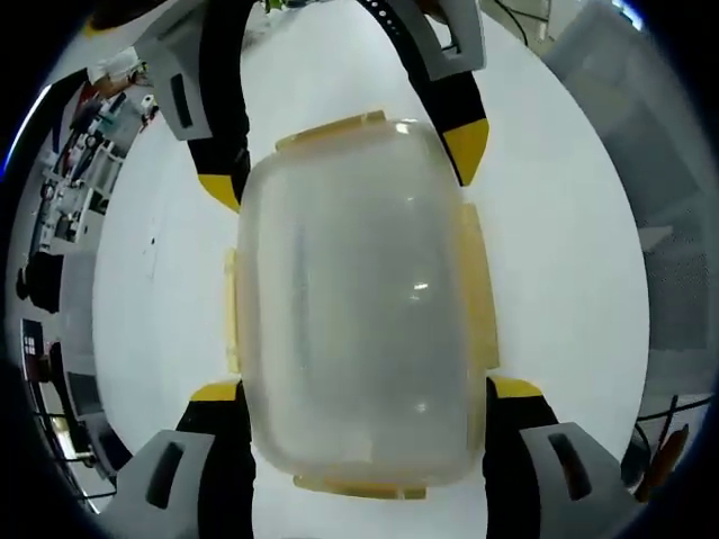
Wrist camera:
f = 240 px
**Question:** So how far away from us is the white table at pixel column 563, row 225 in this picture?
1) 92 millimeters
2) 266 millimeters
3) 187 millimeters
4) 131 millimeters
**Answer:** 4

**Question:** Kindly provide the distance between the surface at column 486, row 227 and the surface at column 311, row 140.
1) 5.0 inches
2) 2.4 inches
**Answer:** 1

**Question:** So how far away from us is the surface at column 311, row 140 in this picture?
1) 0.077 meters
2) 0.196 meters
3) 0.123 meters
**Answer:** 3

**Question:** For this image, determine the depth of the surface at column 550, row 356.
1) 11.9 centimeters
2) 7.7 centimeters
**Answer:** 1

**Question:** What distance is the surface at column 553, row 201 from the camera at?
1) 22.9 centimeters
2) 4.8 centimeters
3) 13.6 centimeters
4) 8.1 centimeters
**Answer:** 3

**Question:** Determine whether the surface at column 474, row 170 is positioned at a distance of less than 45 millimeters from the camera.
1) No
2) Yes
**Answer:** 1

